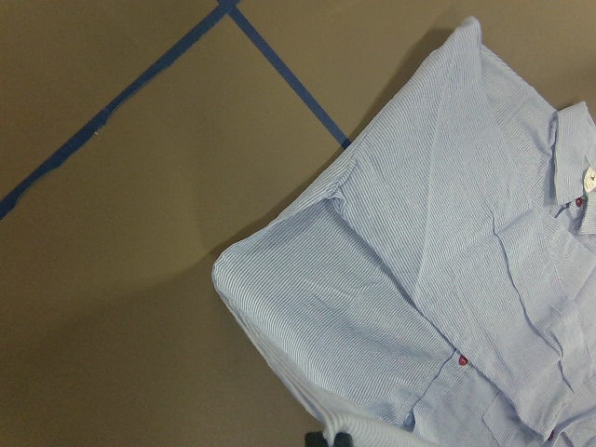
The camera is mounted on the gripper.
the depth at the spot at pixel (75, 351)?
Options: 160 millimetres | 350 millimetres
350 millimetres
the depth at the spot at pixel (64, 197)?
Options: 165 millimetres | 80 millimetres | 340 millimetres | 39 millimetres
340 millimetres
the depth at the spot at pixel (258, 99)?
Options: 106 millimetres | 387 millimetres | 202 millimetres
387 millimetres
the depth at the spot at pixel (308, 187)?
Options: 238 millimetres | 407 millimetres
407 millimetres
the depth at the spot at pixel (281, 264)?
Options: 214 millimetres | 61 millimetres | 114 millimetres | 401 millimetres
401 millimetres
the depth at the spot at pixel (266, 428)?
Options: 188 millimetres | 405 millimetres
405 millimetres
